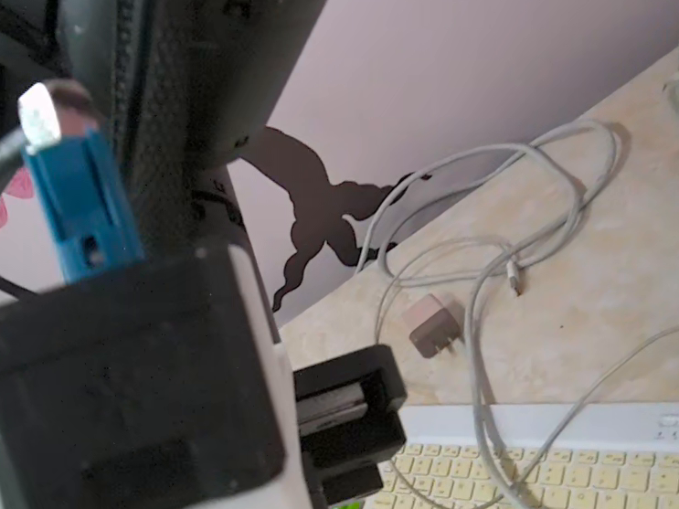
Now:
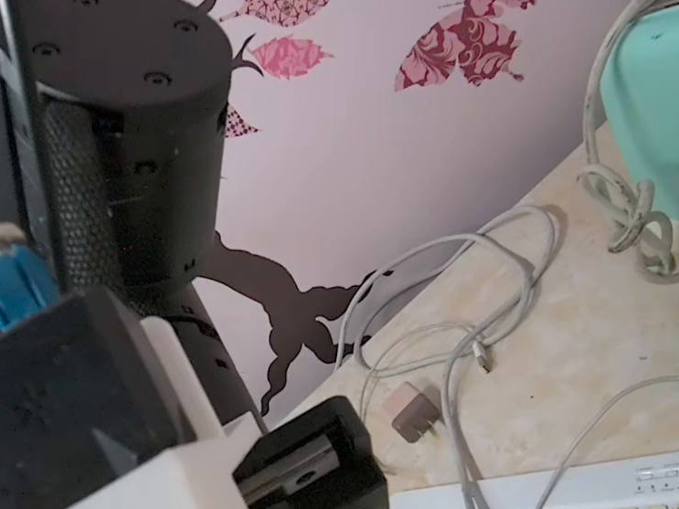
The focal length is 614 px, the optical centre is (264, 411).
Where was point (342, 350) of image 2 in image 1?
[365, 254]
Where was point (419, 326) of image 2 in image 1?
[451, 238]
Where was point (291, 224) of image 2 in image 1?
[338, 108]
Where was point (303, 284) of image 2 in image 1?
[335, 177]
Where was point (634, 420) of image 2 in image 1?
[667, 364]
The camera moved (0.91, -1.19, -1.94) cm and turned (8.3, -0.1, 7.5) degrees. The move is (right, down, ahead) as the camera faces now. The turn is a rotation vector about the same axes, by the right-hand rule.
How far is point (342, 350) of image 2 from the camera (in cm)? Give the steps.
Match in image 1: (365, 254)
Lens distortion: small, but non-square pixels can throw off triangulation
Depth: about 78.9 cm
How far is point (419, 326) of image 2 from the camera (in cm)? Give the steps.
Match in image 1: (451, 238)
Lens distortion: small, but non-square pixels can throw off triangulation
Depth: about 68.9 cm
